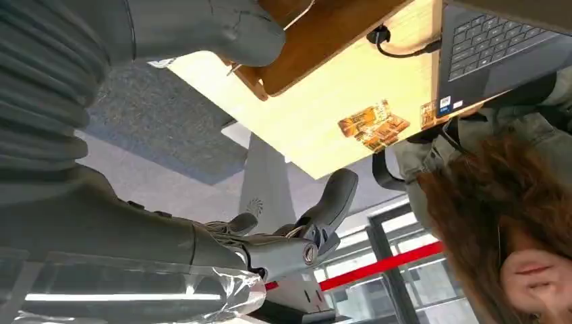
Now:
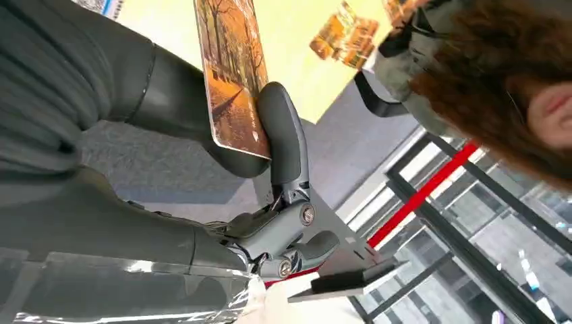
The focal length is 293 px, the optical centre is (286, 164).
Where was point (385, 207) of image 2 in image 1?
[353, 247]
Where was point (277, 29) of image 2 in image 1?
[314, 103]
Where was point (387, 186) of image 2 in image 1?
[365, 230]
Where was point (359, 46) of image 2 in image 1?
[384, 135]
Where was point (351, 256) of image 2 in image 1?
[300, 294]
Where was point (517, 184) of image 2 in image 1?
hidden
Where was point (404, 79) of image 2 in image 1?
[416, 165]
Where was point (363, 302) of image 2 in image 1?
out of view
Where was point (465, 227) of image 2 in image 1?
[419, 296]
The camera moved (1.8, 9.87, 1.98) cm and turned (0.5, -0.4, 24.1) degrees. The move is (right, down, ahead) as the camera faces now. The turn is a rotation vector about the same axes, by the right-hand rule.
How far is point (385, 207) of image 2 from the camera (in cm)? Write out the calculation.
Match in image 1: (353, 247)
Lens distortion: small
With the camera's turn undone = (353, 247) rotated by (-0.5, 0.4, -24.1) degrees = (384, 215)
Shift in y = 215 - 207 = 8 px, too small to triangulate
Estimated depth ≈ 382.1 cm
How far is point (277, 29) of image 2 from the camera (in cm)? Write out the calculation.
Match in image 1: (314, 103)
Lens distortion: small
With the camera's turn undone = (314, 103) rotated by (-0.5, 0.4, -24.1) degrees = (289, 99)
Shift in y = 99 - 29 = 70 px
Pixels from centre = 99 - 164 = -65 px
Depth = (focal length · move down - pixels from centre · move ahead) / shift = (293 · 9.87 - (-65) · 1.98) / 70 = (2891.91 - (-128.7)) / 70 = 3020.61 / 70 = 43.2 cm
